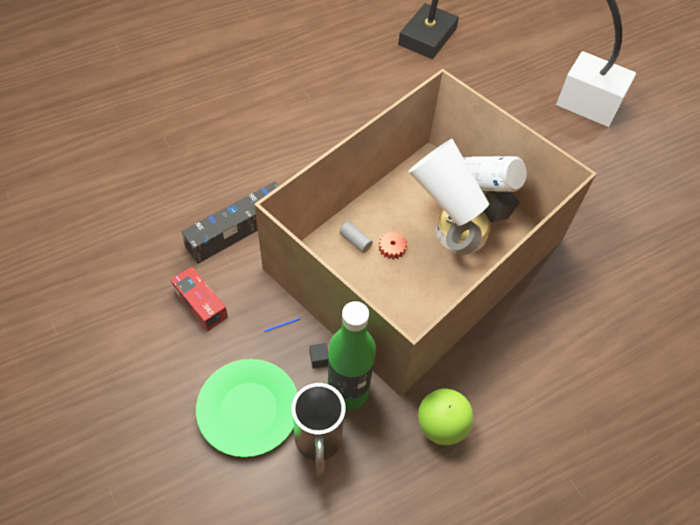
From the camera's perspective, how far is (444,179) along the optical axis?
103.8cm

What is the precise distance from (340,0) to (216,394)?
90.5 cm

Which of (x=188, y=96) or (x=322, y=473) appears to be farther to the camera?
(x=188, y=96)

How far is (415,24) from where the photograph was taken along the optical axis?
4.624 feet

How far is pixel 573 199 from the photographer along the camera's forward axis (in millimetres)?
1035

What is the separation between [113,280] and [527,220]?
2.238 ft

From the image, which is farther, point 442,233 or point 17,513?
point 442,233

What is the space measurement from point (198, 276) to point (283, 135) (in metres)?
0.346

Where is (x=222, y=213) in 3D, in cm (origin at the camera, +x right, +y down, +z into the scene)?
(-20.2, -7.7, 112.3)

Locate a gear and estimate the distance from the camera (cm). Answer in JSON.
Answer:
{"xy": [392, 245], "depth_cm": 113.8}

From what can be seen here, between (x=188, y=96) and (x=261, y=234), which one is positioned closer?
(x=261, y=234)

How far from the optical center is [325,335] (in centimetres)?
106.7

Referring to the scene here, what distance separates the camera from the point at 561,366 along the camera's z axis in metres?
1.055

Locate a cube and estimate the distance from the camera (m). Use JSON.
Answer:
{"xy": [318, 355], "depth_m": 1.020}

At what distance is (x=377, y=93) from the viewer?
1.349 m

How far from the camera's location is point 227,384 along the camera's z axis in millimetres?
1009

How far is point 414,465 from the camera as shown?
96.5cm

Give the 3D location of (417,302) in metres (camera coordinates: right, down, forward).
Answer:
(0.105, 0.062, 1.101)

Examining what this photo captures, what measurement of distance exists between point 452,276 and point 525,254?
5.52 inches

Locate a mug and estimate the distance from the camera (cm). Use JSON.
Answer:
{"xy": [318, 416], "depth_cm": 99.4}
